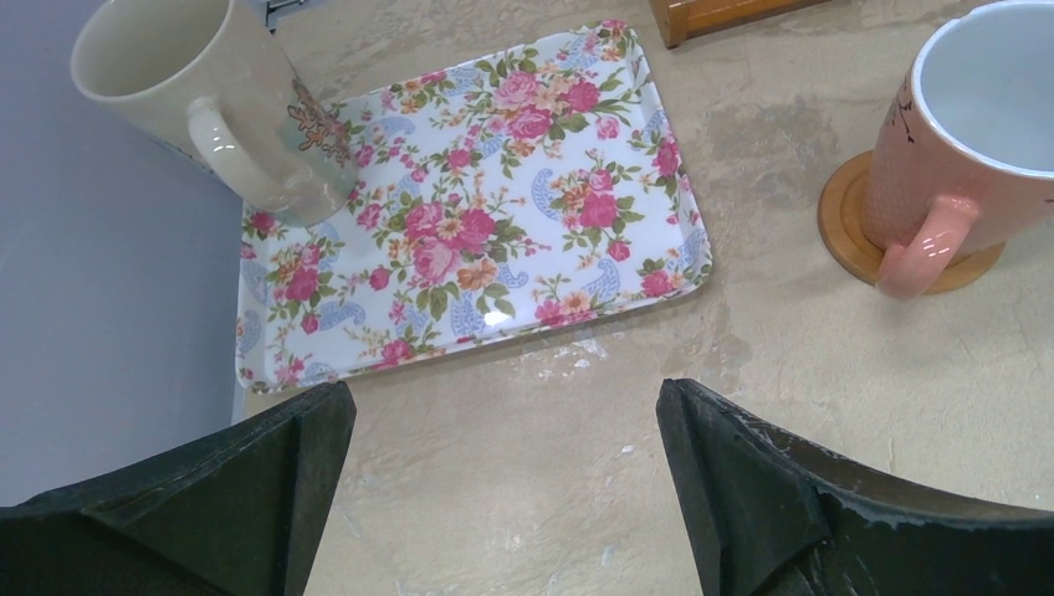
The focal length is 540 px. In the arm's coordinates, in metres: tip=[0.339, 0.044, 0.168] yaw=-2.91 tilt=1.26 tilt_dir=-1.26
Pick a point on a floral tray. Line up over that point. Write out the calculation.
Floral tray: pixel (517, 229)
Going straight down, the gripper lands at: (582, 463)
Error right in the image: about -0.036 m
Error up in the image: about 0.143 m
Image right, in the arm's axes = (cos(yaw), sin(yaw)) = (cos(-2.91), sin(-2.91)) = (-0.973, -0.230)
Image up, in the arm's axes = (-sin(yaw), cos(yaw)) = (0.230, -0.973)
Move = error right * image right + error up * image up = -0.036 * (-0.973, -0.230) + 0.143 * (0.230, -0.973) = (0.068, -0.131) m
Target = tip + move = (0.339, 0.044) + (0.068, -0.131) = (0.407, -0.087) m
Distance to move = sqrt(0.068^2 + (-0.131)^2) = 0.148 m
Lined up to begin with (within 0.02 m)? 0.148 >= 0.02, so no
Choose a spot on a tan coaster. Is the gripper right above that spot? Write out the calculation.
Tan coaster: pixel (850, 247)
Going straight down, the gripper lands at: (582, 463)
Error right in the image: about 0.151 m
Error up in the image: about 0.107 m
Image right, in the arm's axes = (cos(yaw), sin(yaw)) = (cos(-2.91), sin(-2.91)) = (-0.973, -0.230)
Image up, in the arm's axes = (-sin(yaw), cos(yaw)) = (0.230, -0.973)
Move = error right * image right + error up * image up = 0.151 * (-0.973, -0.230) + 0.107 * (0.230, -0.973) = (-0.122, -0.139) m
Target = tip + move = (0.339, 0.044) + (-0.122, -0.139) = (0.217, -0.095) m
Distance to move = sqrt((-0.122)^2 + (-0.139)^2) = 0.185 m
Lined up (within 0.02 m)? 0.185 >= 0.02, so no
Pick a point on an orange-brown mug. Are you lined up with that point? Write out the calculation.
Orange-brown mug: pixel (960, 186)
Going straight down, the gripper lands at: (582, 463)
Error right in the image: about 0.160 m
Error up in the image: about 0.085 m
Image right, in the arm's axes = (cos(yaw), sin(yaw)) = (cos(-2.91), sin(-2.91)) = (-0.973, -0.230)
Image up, in the arm's axes = (-sin(yaw), cos(yaw)) = (0.230, -0.973)
Move = error right * image right + error up * image up = 0.160 * (-0.973, -0.230) + 0.085 * (0.230, -0.973) = (-0.136, -0.120) m
Target = tip + move = (0.339, 0.044) + (-0.136, -0.120) = (0.203, -0.076) m
Distance to move = sqrt((-0.136)^2 + (-0.120)^2) = 0.181 m
Lined up (within 0.02 m)? 0.181 >= 0.02, so no
